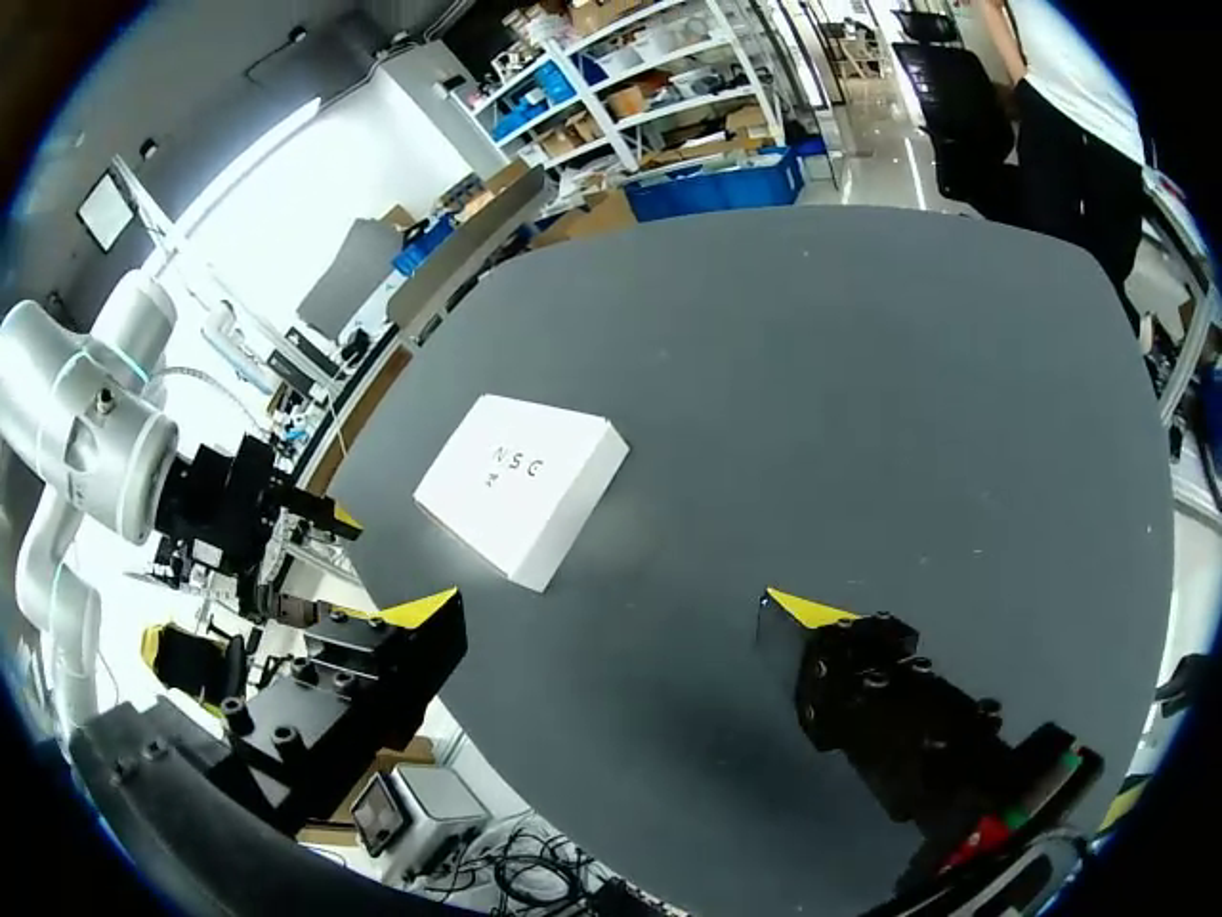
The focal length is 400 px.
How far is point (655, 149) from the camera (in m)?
2.384
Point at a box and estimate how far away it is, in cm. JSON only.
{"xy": [522, 482], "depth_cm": 32.1}
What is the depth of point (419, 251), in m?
1.861
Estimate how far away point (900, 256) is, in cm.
29.8
